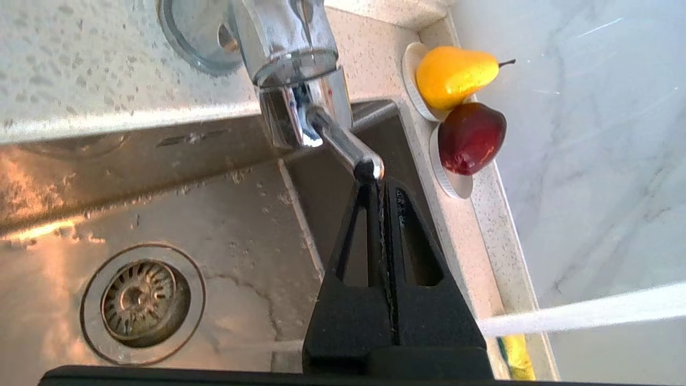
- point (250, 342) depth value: 414 millimeters
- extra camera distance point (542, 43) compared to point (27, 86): 286 millimeters
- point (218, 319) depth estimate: 390 millimeters
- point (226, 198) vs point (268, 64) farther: point (226, 198)
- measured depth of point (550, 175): 460 millimeters
